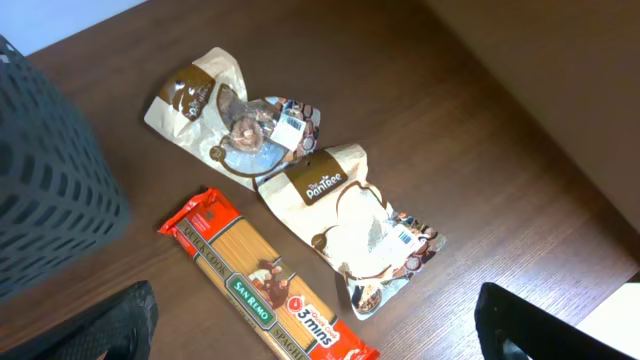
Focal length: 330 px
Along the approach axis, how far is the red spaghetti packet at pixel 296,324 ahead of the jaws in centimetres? 21.4
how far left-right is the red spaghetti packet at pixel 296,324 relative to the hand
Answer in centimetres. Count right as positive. -2.7
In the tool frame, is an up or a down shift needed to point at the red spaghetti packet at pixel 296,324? down
